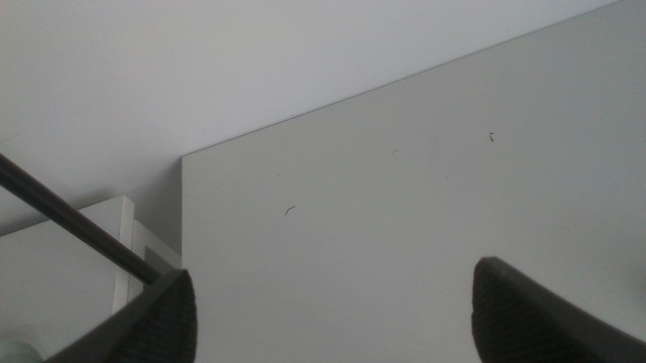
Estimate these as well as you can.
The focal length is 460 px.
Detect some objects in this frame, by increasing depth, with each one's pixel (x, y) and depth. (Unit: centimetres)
black rod: [16, 180]; 33.9 cm
white cabinet: [355, 230]; 51.3 cm
white cabinet: [55, 288]; 58.9 cm

